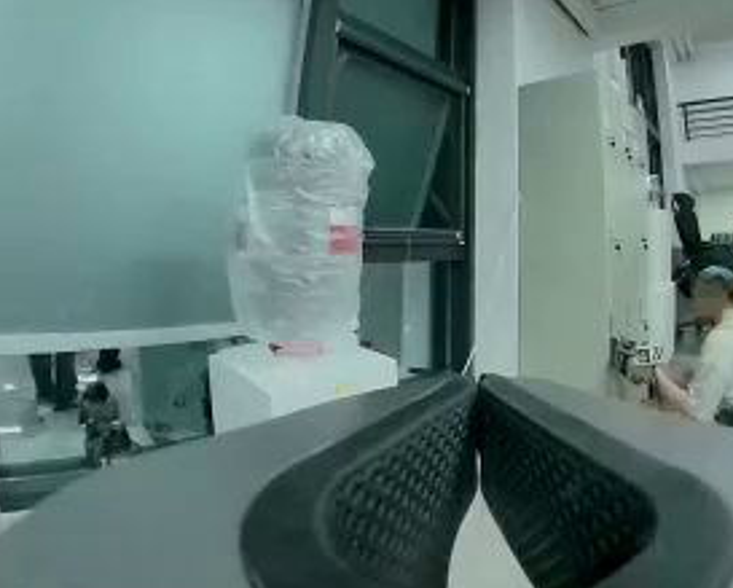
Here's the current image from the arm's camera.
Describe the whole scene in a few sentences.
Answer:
Two dark gripper fingers with textured inner pads reach in from the bottom of the view. Beyond them, a large bottle wrapped in clear plastic sits on a white stand, next to a dark-framed window and a frosted panel. On the right are a tall pale cabinet and a person in a light-coloured top, partly cut off by the edge of the photo.
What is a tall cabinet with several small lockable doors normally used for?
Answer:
It is normally used for storing belongings or supplies securely.
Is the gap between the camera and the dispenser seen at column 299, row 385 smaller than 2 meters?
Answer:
yep
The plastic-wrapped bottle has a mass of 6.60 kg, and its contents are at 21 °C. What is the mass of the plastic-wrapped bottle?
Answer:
The plastic-wrapped bottle has a mass of 6.60 kg.
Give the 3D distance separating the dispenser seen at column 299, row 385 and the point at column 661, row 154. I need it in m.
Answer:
about 6.45 meters
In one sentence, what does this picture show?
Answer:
A gripper's view of an indoor room with a plastic-wrapped bottle on a white stand, a window, a tall pale cabinet and a person at the right edge.
